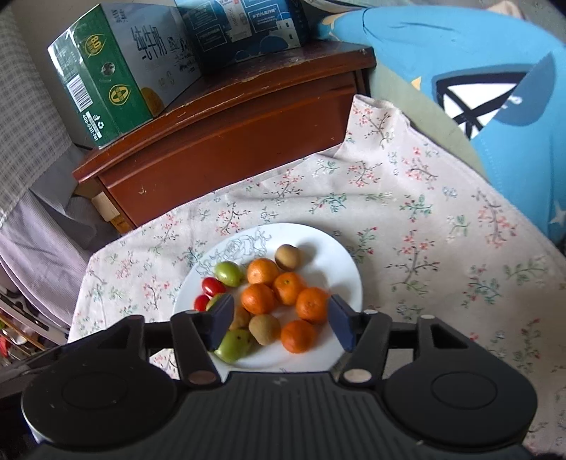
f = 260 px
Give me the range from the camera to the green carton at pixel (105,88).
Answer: roughly 25.3 cm
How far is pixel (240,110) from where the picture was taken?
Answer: roughly 32.9 cm
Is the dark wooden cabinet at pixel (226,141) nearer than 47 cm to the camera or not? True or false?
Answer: true
